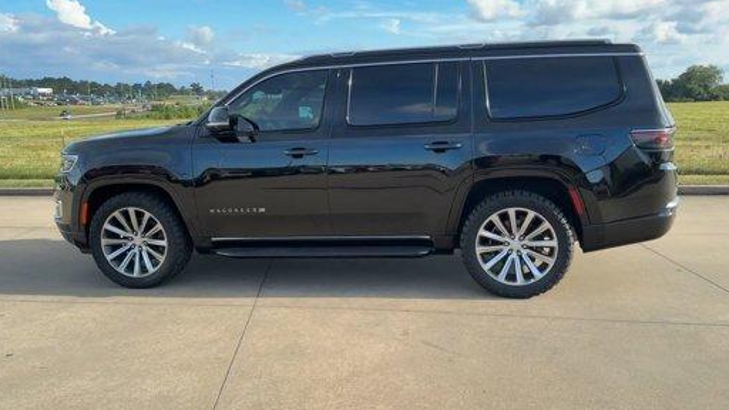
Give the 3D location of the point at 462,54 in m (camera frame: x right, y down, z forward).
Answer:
(0.78, -1.20, 5.20)

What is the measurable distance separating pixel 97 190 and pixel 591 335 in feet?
13.6

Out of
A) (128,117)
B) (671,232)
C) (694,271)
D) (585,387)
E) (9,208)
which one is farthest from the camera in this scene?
(128,117)

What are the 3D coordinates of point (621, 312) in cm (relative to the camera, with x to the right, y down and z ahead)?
(189, 79, 479)

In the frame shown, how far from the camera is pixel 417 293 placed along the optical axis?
5330mm

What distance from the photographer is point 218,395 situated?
11.8 ft

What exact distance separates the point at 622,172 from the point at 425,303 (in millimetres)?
1805

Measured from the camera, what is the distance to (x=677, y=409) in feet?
11.0

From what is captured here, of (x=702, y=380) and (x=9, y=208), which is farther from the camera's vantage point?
(x=9, y=208)

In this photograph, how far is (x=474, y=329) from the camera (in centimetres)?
450

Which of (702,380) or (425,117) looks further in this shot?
(425,117)

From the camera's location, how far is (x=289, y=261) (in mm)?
6503

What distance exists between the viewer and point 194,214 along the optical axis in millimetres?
5486

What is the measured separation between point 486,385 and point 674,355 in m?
1.27

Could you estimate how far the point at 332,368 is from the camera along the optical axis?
12.9ft

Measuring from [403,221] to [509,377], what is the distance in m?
1.82

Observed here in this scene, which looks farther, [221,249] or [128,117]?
[128,117]

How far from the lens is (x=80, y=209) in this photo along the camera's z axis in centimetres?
564

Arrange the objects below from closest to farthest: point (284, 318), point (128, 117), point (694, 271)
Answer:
1. point (284, 318)
2. point (694, 271)
3. point (128, 117)

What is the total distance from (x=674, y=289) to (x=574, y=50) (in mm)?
2111

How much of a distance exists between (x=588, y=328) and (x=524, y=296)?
28.2 inches

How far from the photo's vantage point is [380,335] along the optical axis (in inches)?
174

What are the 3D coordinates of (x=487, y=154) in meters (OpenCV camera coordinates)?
(0.95, -0.39, 5.03)
